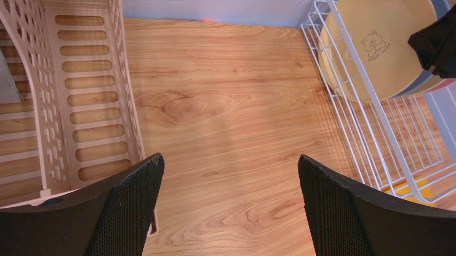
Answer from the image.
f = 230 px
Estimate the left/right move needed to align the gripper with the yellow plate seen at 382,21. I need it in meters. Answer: 0.255 meters to the right.
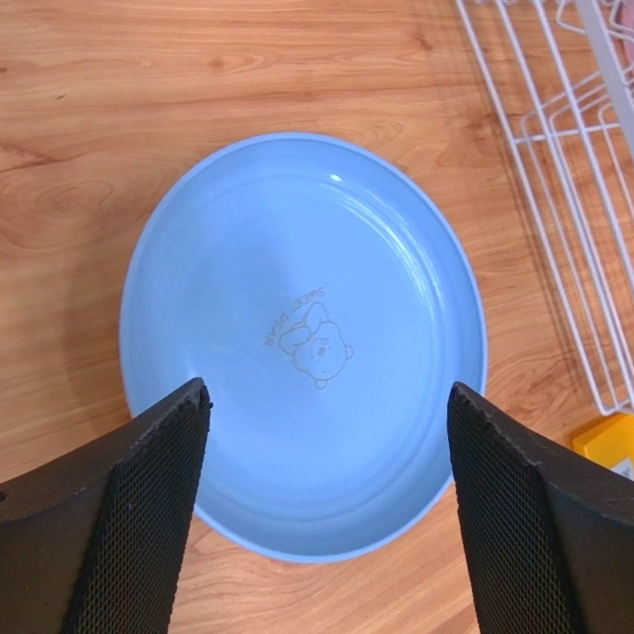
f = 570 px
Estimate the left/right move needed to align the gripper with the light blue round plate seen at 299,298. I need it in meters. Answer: 0.015 meters to the left.
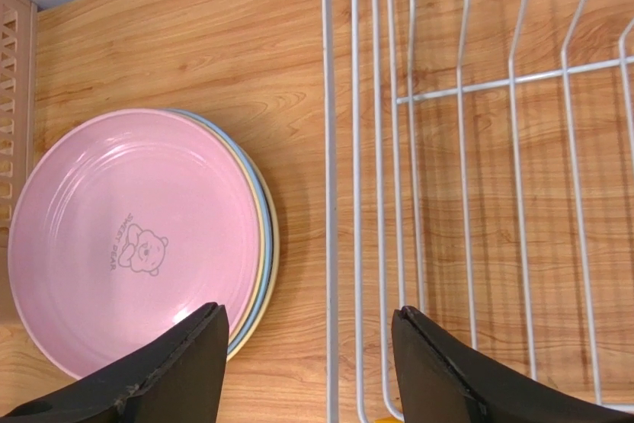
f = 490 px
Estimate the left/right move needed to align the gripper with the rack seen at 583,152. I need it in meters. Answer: 0.166 meters to the right.
